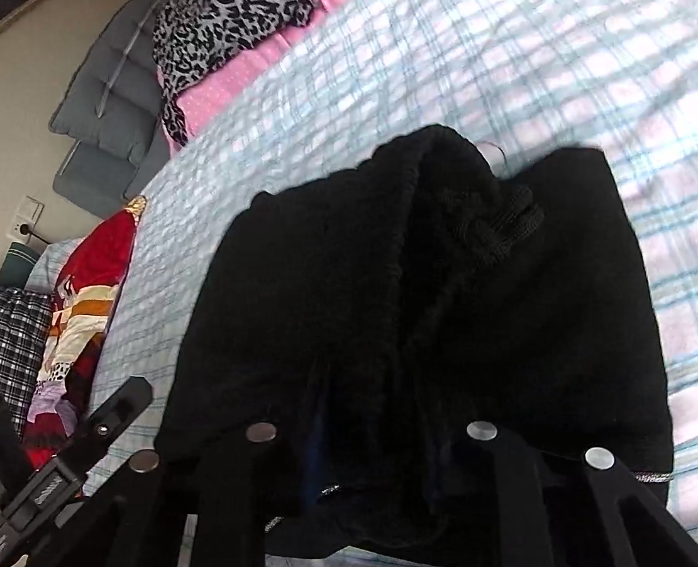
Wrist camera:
Q1. Who is nearer to the camera, pixel [131, 442] or the pants at [561, 303]?
A1. the pants at [561, 303]

Q2. Between pixel [518, 228] and pixel [609, 421], which is further from where the shot was taken?
A2. pixel [518, 228]

Q3. What's the depth of pixel [348, 62] in this frame in cm?
A3. 40.0 cm

Q4. Say the depth of pixel [127, 300]. Use cm.
A4. 60.1 cm

Q5. What is the direct line distance between pixel [131, 442] and the pants at [561, 303] in cm?
A5. 48.3 cm

